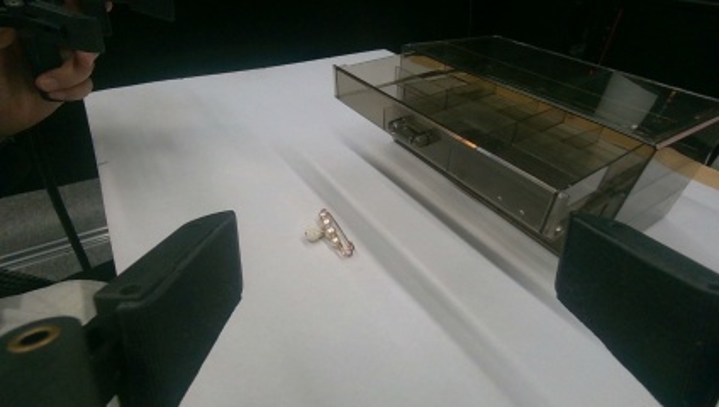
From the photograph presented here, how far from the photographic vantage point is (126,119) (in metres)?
0.436

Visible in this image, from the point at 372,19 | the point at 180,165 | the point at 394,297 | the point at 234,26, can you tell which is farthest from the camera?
the point at 372,19

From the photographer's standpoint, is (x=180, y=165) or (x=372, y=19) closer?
(x=180, y=165)

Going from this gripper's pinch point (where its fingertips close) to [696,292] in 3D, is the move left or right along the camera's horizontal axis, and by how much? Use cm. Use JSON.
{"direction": "right", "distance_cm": 4.6}

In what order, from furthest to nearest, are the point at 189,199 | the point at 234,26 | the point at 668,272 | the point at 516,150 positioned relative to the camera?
1. the point at 234,26
2. the point at 189,199
3. the point at 516,150
4. the point at 668,272

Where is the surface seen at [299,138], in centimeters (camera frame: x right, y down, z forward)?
(-6.7, -7.3, 41.7)

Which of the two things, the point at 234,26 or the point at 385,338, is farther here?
the point at 234,26

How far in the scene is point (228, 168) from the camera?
1.178ft

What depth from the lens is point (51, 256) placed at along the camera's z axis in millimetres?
1155

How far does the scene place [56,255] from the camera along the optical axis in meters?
1.163

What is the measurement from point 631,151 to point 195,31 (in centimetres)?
100.3

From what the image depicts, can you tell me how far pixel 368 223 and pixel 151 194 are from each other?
0.191m

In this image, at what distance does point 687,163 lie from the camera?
10.38 inches

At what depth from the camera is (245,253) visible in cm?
26.9

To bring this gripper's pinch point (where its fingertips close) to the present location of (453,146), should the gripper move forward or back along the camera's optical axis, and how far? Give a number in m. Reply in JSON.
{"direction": "forward", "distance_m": 0.116}

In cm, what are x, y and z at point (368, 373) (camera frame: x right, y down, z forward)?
(0.5, 9.3, 20.1)

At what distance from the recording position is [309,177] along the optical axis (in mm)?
354

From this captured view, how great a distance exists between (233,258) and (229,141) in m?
0.346

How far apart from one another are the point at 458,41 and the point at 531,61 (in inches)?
3.02

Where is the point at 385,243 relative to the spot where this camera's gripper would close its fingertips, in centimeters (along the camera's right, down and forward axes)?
(1.2, 2.4, 17.1)

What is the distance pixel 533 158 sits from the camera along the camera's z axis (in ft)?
0.857

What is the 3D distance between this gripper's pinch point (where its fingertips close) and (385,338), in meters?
0.129

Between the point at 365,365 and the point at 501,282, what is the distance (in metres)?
0.115

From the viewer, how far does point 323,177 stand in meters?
0.355

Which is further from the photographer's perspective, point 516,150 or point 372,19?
point 372,19

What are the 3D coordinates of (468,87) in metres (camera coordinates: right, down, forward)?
(0.090, -0.095, 0.300)

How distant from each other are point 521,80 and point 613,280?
35.8cm
